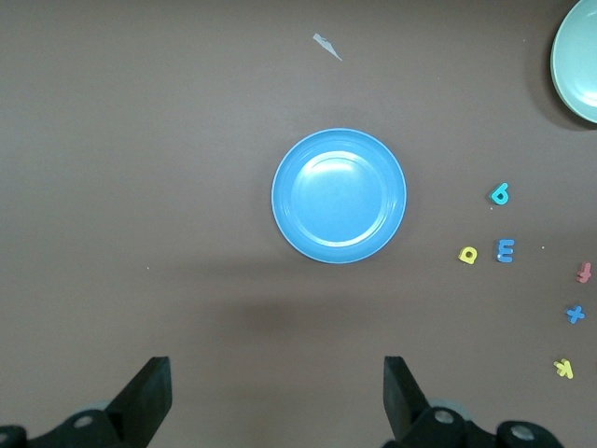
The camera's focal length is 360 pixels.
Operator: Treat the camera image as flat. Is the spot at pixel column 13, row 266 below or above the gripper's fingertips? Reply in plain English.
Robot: The spot at pixel column 13, row 266 appears above the gripper's fingertips in the camera image.
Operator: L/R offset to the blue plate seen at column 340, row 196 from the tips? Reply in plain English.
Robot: To line the gripper up with the blue plate, it needs to move 0.068 m right.
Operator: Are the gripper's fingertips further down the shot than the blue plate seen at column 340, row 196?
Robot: Yes.
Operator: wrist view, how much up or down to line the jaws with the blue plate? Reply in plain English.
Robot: In the eye-in-hand camera, the up/down gap between the gripper's aim and the blue plate is 0.076 m up.
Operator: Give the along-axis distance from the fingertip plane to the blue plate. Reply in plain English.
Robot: The forward offset of the blue plate from the gripper's fingertips along the gripper's pointing direction is 0.389 m.
